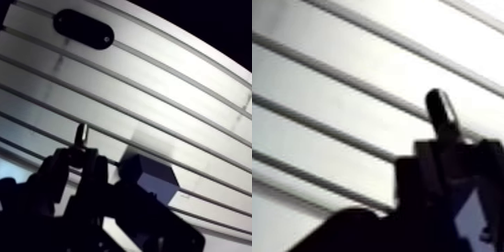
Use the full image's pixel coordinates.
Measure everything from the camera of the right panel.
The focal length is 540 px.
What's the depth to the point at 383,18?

~16.9 inches

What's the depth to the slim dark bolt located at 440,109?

~7.7 inches

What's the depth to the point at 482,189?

~6.6 inches

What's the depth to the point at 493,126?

~18.7 inches

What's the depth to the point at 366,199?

~19.6 inches

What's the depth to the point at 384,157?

~19.0 inches

